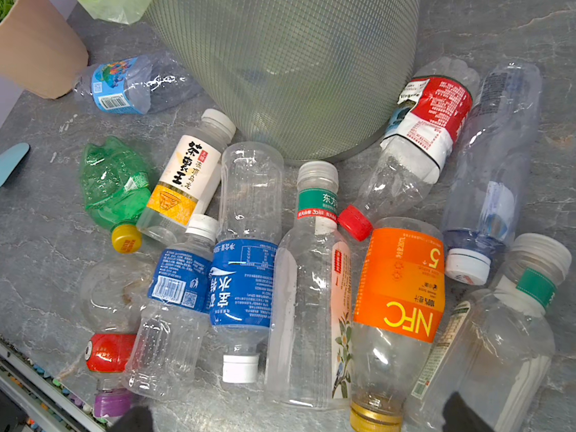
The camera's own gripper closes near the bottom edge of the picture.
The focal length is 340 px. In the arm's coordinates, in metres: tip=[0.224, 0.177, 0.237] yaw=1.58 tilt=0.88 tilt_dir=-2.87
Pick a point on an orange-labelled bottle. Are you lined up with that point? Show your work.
Orange-labelled bottle: at (399, 287)
Spot straight below the gripper: (368, 390)
Offset right in the picture ~ 0.031 m
Offset up in the picture ~ 0.069 m
Picture right, in the arm's axes = (cos(yaw), sin(yaw)) = (cos(1.58), sin(1.58)) = (-0.009, 1.000)
Picture up, in the arm's axes = (-sin(yaw), cos(yaw)) = (-1.000, -0.009)
Move = offset right * picture right + offset up * picture up = 0.031 * (-0.009, 1.000) + 0.069 * (-1.000, -0.009) = (-0.069, 0.030) m
Goal = tip + move = (0.224, 0.177) + (-0.069, 0.030) = (0.155, 0.207) m
Distance to move = sqrt((-0.069)**2 + 0.030**2) = 0.075 m
Lined up (within 0.02 m)? 0.075 >= 0.02, so no
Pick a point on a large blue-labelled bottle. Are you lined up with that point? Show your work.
Large blue-labelled bottle: at (243, 281)
Spot straight below the gripper: (368, 390)
Offset right in the picture ~ -0.097 m
Offset up in the picture ~ 0.081 m
Picture right, in the arm's axes = (cos(yaw), sin(yaw)) = (cos(1.58), sin(1.58)) = (-0.009, 1.000)
Picture up, in the arm's axes = (-sin(yaw), cos(yaw)) = (-1.000, -0.009)
Move = offset right * picture right + offset up * picture up = -0.097 * (-0.009, 1.000) + 0.081 * (-1.000, -0.009) = (-0.080, -0.098) m
Goal = tip + move = (0.224, 0.177) + (-0.080, -0.098) = (0.144, 0.079) m
Distance to move = sqrt((-0.080)**2 + (-0.098)**2) = 0.127 m
Lined up (within 0.02 m)? 0.127 >= 0.02, so no
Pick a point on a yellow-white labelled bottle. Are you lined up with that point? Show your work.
Yellow-white labelled bottle: at (186, 175)
Spot straight below the gripper: (368, 390)
Offset right in the picture ~ -0.172 m
Offset up in the picture ~ 0.196 m
Picture right, in the arm's axes = (cos(yaw), sin(yaw)) = (cos(1.58), sin(1.58)) = (-0.009, 1.000)
Picture up, in the arm's axes = (-sin(yaw), cos(yaw)) = (-1.000, -0.009)
Move = offset right * picture right + offset up * picture up = -0.172 * (-0.009, 1.000) + 0.196 * (-1.000, -0.009) = (-0.194, -0.174) m
Goal = tip + move = (0.224, 0.177) + (-0.194, -0.174) = (0.030, 0.003) m
Distance to move = sqrt((-0.194)**2 + (-0.174)**2) = 0.261 m
Lined up (within 0.02 m)? 0.261 >= 0.02, so no
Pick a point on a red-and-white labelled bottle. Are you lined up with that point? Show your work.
Red-and-white labelled bottle: at (428, 114)
Spot straight below the gripper: (368, 390)
Offset right in the picture ~ 0.071 m
Offset up in the picture ~ 0.207 m
Picture right, in the arm's axes = (cos(yaw), sin(yaw)) = (cos(1.58), sin(1.58)) = (-0.009, 1.000)
Picture up, in the arm's axes = (-sin(yaw), cos(yaw)) = (-1.000, -0.009)
Move = offset right * picture right + offset up * picture up = 0.071 * (-0.009, 1.000) + 0.207 * (-1.000, -0.009) = (-0.208, 0.069) m
Goal = tip + move = (0.224, 0.177) + (-0.208, 0.069) = (0.016, 0.246) m
Distance to move = sqrt((-0.208)**2 + 0.069**2) = 0.219 m
Lined up (within 0.02 m)? 0.219 >= 0.02, so no
